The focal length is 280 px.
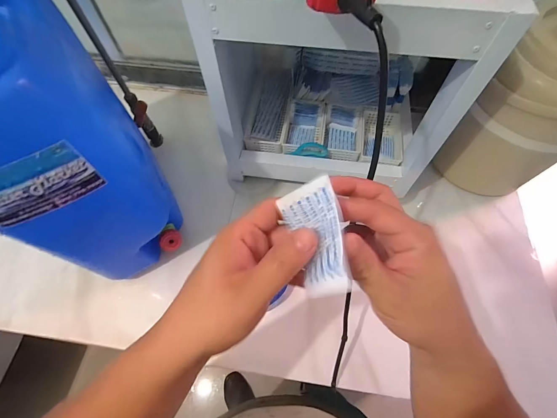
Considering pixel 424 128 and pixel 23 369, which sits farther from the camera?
pixel 23 369

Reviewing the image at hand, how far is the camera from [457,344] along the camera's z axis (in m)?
0.197

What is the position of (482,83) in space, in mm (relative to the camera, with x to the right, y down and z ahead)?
(239, -147, 333)

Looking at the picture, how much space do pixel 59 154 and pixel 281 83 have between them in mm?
511

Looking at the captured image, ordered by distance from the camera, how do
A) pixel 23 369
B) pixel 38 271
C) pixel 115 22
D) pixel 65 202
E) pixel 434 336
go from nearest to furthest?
1. pixel 434 336
2. pixel 65 202
3. pixel 38 271
4. pixel 115 22
5. pixel 23 369

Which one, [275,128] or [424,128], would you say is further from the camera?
[275,128]

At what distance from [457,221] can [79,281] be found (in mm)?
736

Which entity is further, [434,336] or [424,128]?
[424,128]

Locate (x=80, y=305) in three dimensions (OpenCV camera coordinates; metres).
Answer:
(-0.354, 0.173, 0.509)

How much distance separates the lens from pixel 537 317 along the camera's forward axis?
0.471 meters

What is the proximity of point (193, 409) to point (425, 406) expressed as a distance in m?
1.118

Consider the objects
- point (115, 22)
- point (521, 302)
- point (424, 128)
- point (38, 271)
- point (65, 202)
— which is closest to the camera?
point (65, 202)

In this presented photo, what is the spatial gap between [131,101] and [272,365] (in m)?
0.558

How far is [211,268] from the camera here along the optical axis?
19.9 cm

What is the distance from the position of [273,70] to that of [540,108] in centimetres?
50.8

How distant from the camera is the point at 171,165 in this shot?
0.677 metres

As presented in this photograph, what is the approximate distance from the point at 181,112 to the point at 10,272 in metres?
0.493

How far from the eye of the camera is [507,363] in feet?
1.602

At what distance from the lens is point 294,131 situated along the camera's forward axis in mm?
602

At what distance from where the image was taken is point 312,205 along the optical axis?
212mm

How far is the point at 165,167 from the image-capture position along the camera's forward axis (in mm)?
669

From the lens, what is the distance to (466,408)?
0.231 metres

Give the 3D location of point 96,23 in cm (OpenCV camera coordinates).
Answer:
(-39.7, -40.4, 62.2)
